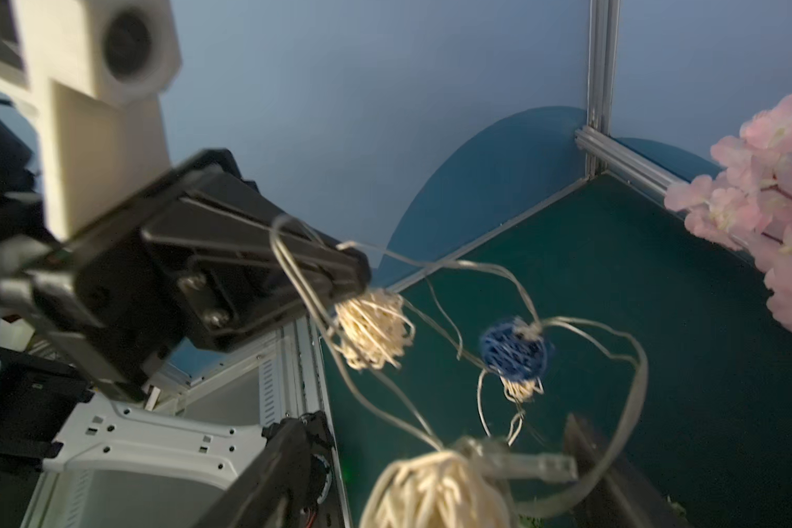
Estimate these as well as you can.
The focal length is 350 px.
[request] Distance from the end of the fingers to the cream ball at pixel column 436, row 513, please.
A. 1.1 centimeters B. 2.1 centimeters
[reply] B
